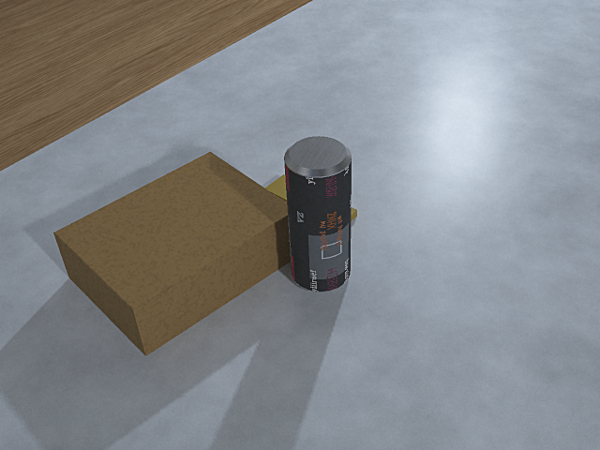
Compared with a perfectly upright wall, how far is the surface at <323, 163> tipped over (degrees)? 89
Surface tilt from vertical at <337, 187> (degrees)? 0
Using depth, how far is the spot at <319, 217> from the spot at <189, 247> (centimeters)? 11.4
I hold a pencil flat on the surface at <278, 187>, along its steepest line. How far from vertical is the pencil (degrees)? 90
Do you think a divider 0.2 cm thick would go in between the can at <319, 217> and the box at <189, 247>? yes
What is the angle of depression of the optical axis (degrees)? 41
